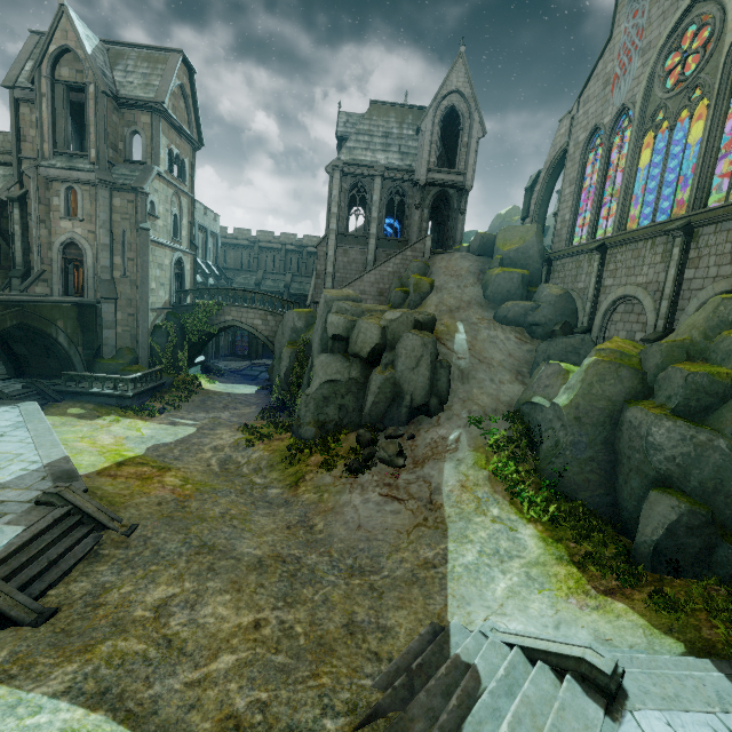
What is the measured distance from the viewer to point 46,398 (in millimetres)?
20234

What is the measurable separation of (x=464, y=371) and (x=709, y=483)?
31.9 ft

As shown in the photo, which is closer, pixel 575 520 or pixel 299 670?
pixel 299 670

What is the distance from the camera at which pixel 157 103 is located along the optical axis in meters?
23.7

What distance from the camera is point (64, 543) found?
919 cm

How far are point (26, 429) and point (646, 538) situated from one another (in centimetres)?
2165

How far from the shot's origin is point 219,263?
4378cm

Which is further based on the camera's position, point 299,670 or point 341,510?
point 341,510

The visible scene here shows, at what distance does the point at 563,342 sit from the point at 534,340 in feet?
11.3

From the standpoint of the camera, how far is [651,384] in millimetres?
11945

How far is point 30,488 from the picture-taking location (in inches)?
418

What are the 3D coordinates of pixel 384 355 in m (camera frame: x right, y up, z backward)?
(0.92, 0.53, -17.75)

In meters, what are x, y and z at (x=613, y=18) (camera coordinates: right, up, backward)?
(13.84, 19.40, -20.45)

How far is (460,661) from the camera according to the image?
716cm

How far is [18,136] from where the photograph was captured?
24.0 m

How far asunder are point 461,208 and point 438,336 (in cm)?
1606

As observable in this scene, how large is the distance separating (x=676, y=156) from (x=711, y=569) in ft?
84.1

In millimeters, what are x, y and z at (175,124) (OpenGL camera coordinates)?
(-13601, 17277, -26141)

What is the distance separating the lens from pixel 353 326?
1880 centimetres

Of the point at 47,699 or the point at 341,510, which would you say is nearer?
the point at 47,699

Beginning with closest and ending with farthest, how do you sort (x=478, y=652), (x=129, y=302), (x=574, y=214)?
(x=478, y=652) < (x=574, y=214) < (x=129, y=302)

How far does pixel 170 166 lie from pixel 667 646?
1380 inches

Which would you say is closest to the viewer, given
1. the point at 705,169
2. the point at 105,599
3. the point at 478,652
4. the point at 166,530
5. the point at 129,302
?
the point at 478,652
